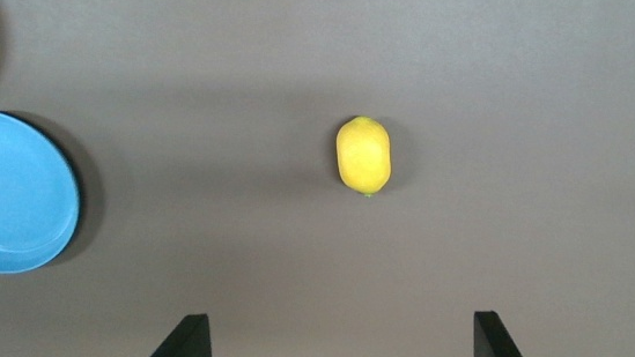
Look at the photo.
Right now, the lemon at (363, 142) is 30.5 cm from the gripper tips.
